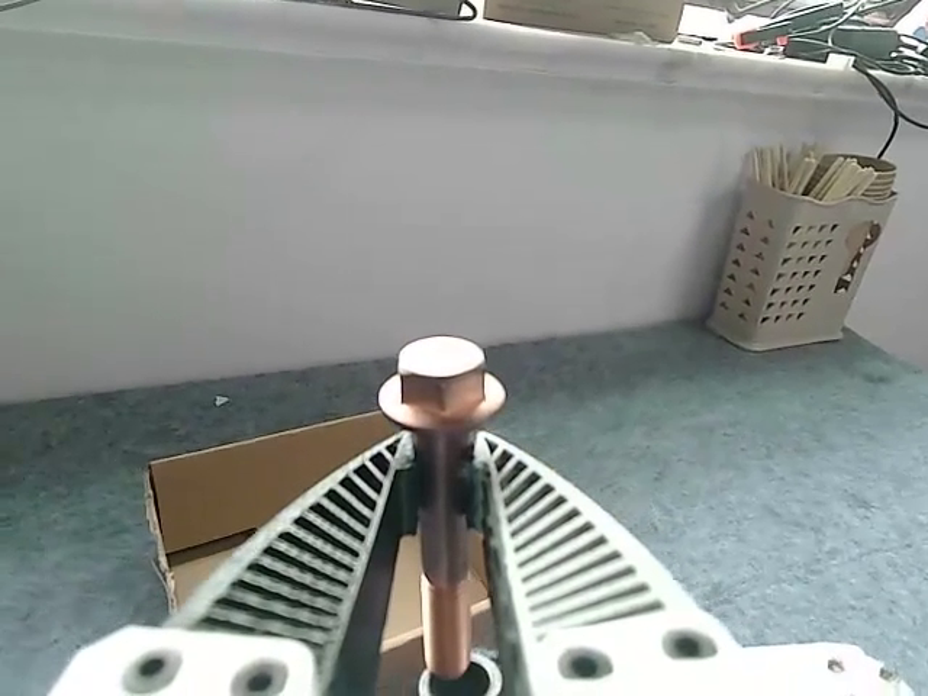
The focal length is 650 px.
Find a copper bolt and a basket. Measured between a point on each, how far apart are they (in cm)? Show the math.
Copper bolt: pixel (440, 395), depth ≈ 11.5 cm
Basket: pixel (801, 253), depth ≈ 58.9 cm
Offset in the image plane ≈ 32.0 cm
Depth offset = 58.9 - 11.5 = 47.4 cm
Distance = √(offset in the image plane² + depth offset²) = √(32.0² + 47.4²) = 57.2 cm
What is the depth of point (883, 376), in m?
0.64
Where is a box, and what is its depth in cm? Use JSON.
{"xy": [210, 496], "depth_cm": 35.1}
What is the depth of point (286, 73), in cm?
41.9
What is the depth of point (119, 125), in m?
0.40
